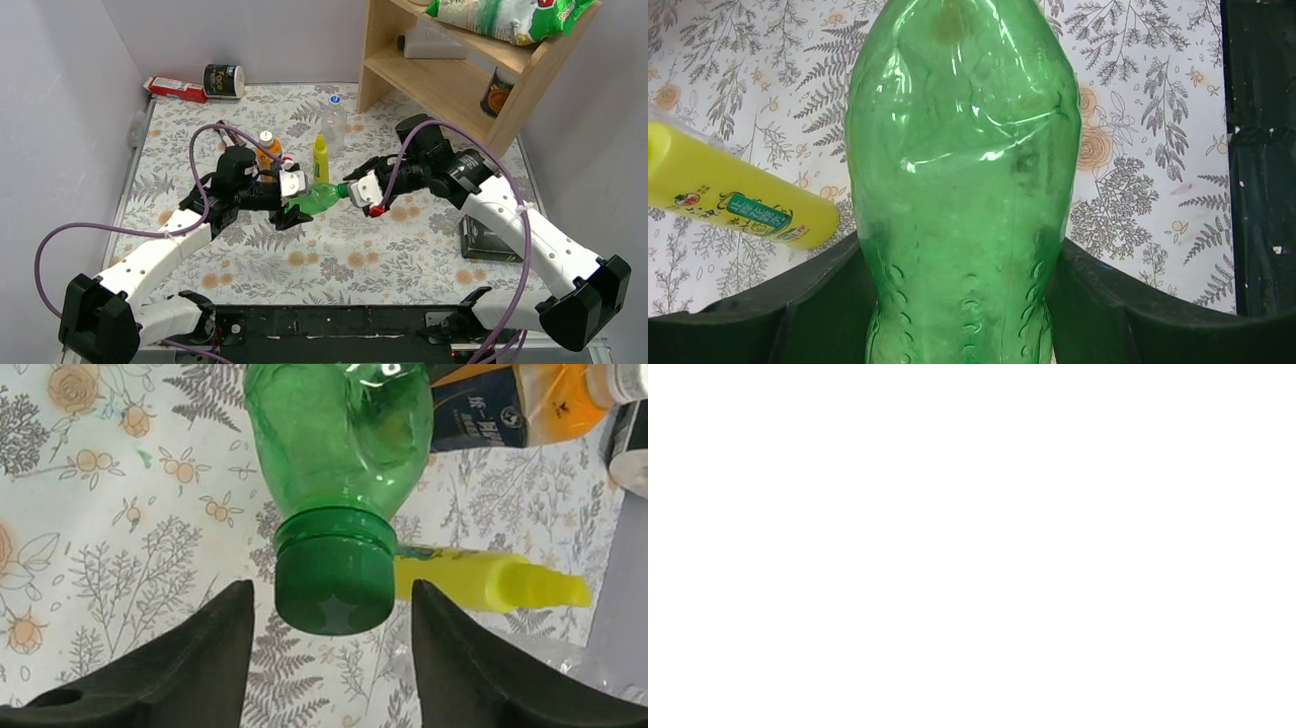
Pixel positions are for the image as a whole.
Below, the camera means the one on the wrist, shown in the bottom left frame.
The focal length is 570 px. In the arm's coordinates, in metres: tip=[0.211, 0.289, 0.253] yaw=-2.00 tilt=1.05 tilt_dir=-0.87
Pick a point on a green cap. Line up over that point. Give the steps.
Green cap: pixel (336, 585)
Going straight down, the gripper lands at: (331, 594)
Error right in the image: about -0.008 m
Error up in the image: about 0.004 m
Image right, in the arm's axes = (cos(yaw), sin(yaw)) = (cos(-2.00), sin(-2.00)) = (-0.416, -0.909)
Image up, in the arm's axes = (-sin(yaw), cos(yaw)) = (0.909, -0.416)
Move = error right * image right + error up * image up = -0.008 * (-0.416, -0.909) + 0.004 * (0.909, -0.416) = (0.007, 0.006) m
New position = tip + move = (0.211, 0.289) + (0.007, 0.006) = (0.218, 0.295) m
Distance to move = sqrt(0.007^2 + 0.006^2) = 0.009 m
Lined up before moving (within 0.02 m)? 0.009 < 0.02, so yes
